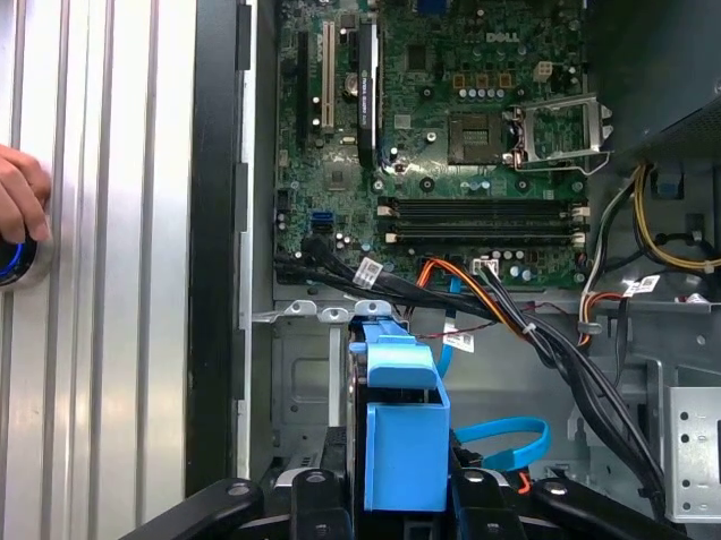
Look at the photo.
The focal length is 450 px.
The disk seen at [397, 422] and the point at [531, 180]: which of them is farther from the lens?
My answer is the point at [531, 180].
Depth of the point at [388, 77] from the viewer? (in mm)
363 mm.
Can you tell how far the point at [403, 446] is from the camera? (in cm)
About 10.8 cm from the camera.
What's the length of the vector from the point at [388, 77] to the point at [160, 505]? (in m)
0.398 m
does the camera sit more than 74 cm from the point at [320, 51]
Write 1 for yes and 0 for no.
0
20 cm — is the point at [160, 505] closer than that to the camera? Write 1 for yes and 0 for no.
0
